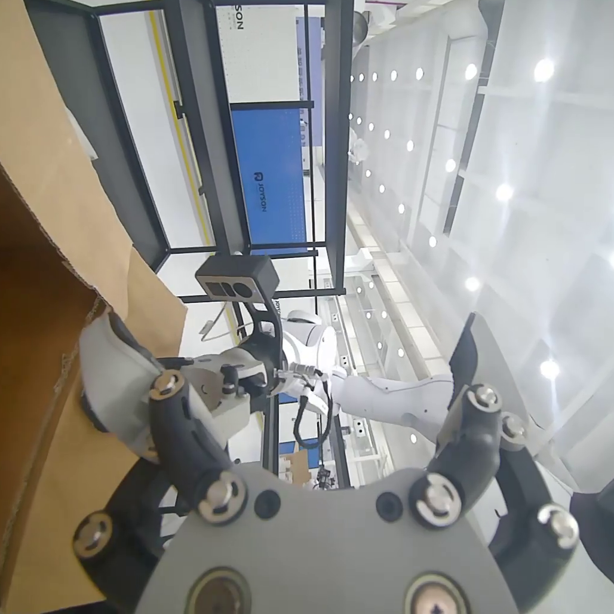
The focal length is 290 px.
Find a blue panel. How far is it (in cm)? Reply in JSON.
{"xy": [275, 163], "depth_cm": 267.7}
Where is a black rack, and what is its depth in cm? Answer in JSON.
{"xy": [337, 132], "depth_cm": 71.4}
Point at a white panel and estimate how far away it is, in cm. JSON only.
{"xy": [256, 43], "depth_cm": 210.0}
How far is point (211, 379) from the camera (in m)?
0.243
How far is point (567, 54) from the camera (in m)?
2.893
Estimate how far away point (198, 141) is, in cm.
65.6
